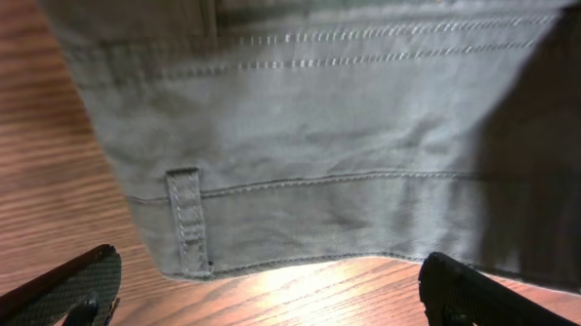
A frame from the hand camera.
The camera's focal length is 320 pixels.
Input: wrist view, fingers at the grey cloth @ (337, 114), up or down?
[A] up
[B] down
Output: [A]
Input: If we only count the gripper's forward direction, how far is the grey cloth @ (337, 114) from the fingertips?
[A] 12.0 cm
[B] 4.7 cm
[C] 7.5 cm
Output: [B]
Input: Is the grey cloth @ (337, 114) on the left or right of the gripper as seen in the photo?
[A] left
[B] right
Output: [B]
